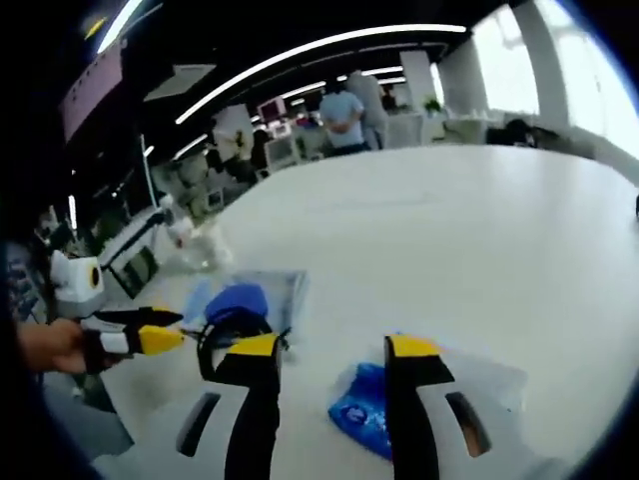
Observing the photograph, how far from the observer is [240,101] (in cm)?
426.9

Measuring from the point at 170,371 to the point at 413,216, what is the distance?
47.5 cm

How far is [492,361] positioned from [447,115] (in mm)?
3478

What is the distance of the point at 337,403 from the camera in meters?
0.134

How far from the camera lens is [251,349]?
3.30 inches

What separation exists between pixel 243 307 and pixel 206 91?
16.560 ft

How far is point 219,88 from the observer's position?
3127mm

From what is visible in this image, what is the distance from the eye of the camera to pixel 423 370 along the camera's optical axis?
0.064 metres

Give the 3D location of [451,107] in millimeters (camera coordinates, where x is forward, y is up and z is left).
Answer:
(3860, 3456, -3101)

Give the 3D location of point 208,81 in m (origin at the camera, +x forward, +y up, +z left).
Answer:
(2.779, 3.287, 2.460)

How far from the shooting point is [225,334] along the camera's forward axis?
0.730 feet

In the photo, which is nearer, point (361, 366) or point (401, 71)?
point (361, 366)

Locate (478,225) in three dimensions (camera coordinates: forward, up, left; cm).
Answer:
(28.8, 3.1, -24.9)

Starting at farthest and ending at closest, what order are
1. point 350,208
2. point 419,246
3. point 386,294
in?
point 350,208
point 419,246
point 386,294

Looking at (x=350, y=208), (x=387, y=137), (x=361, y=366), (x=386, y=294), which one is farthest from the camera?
(x=387, y=137)

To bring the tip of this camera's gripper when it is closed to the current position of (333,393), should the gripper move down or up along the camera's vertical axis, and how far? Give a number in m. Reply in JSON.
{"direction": "down", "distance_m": 0.078}

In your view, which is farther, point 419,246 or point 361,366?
point 419,246

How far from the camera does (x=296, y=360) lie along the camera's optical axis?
0.632ft

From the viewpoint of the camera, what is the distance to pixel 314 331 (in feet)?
0.722

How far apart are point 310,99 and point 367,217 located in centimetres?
331.9

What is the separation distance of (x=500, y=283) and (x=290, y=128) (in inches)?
141.59

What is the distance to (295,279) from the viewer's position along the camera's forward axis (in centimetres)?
27.8

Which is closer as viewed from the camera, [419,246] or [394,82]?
[419,246]

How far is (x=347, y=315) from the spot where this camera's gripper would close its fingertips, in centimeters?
10.3

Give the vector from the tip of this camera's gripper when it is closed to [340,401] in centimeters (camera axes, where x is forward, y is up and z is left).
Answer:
(0.7, -7.1, 0.2)

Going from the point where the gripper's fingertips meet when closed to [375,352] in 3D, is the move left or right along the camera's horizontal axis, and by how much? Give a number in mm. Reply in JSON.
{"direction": "right", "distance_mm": 33}

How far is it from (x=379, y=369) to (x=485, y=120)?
11.284 ft
